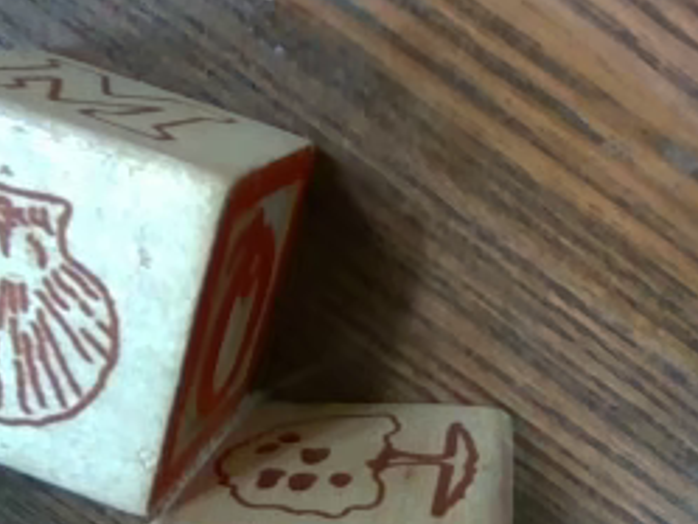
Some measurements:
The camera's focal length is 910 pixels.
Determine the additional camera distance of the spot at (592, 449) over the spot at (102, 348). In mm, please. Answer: 26
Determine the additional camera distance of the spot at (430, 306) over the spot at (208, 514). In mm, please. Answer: 21
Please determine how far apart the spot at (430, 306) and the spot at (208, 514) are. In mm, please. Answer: 33
